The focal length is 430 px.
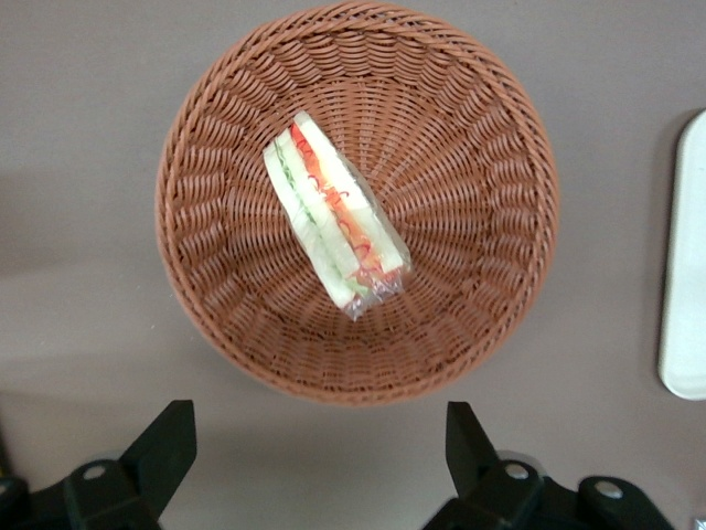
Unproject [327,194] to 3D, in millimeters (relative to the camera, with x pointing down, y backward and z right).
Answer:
(-48, -270, -18)

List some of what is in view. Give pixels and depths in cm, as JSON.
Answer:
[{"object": "sandwich", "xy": [333, 218], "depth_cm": 26.3}]

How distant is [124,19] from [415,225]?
0.27 meters

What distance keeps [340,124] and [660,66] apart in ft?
0.84

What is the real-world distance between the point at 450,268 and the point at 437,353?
7.2 cm

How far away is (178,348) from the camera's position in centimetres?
39.4

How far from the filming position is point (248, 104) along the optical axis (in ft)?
1.04

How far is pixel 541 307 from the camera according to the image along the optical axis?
38.8 centimetres

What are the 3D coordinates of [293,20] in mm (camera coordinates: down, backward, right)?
(-161, -274, -40)

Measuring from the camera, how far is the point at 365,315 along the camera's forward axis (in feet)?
1.22

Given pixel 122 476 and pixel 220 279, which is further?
pixel 220 279

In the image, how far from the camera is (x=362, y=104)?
329 millimetres

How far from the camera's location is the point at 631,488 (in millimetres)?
95

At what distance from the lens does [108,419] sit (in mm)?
411

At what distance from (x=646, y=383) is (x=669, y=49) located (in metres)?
0.29

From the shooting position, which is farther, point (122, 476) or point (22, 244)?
point (22, 244)

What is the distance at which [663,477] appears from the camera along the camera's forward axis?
43.8 cm

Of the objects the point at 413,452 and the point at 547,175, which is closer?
the point at 547,175
